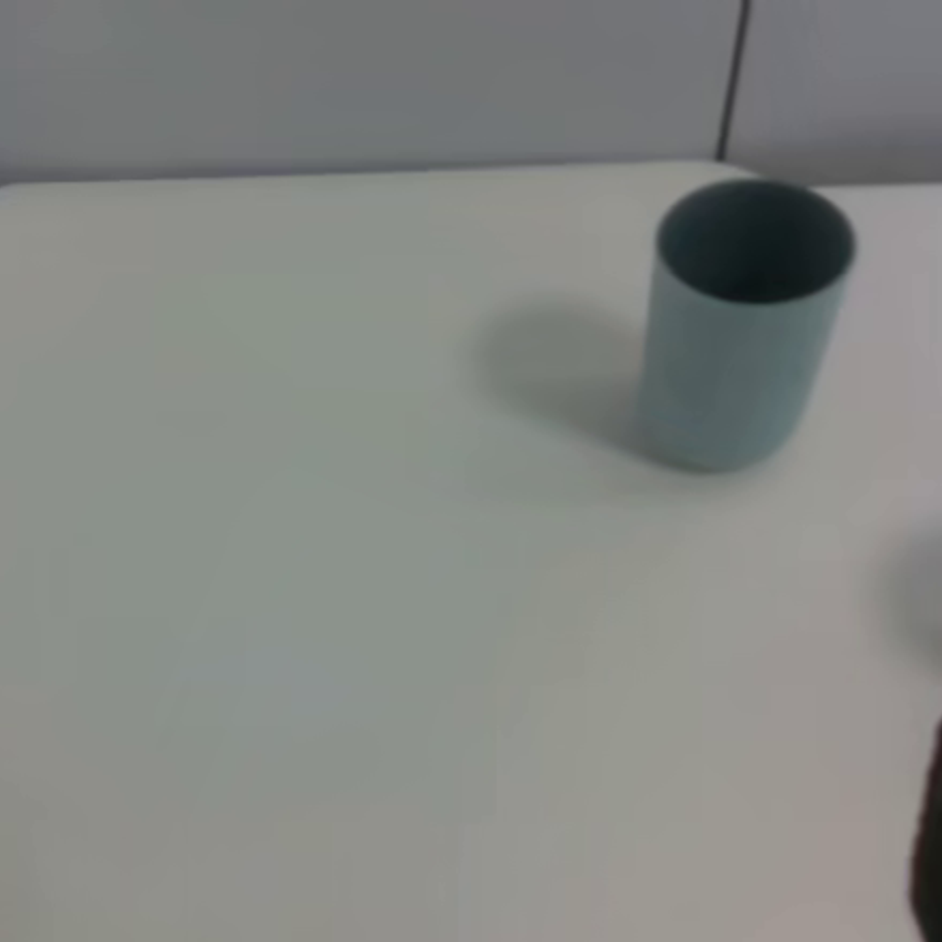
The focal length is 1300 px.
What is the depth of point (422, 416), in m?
0.556
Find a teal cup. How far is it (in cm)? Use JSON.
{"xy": [754, 255], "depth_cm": 50.9}
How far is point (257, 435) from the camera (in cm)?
56.1
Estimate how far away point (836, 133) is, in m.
0.635
